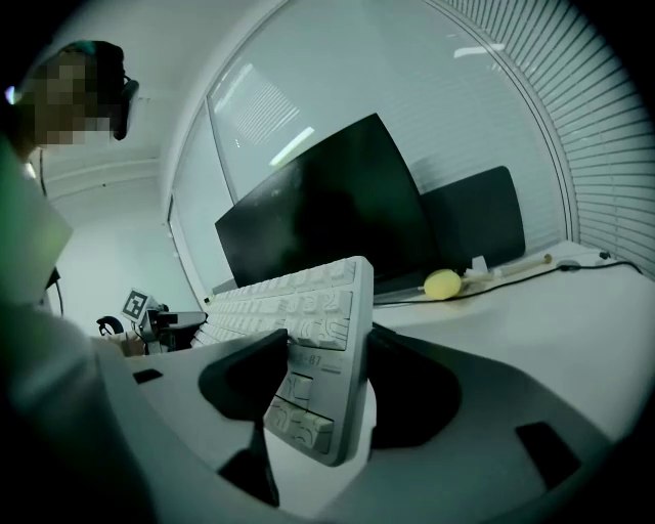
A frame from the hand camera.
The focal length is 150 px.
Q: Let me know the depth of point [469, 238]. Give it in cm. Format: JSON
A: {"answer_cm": 31.2}
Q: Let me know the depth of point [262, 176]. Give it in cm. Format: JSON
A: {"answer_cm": 61.3}
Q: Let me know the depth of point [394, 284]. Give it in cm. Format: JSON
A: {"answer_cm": 37.4}
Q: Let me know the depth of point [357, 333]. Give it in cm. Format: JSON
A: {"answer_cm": 7.8}
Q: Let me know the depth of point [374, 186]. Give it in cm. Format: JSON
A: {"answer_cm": 34.1}
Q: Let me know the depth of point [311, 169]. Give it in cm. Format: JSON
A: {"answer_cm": 37.8}
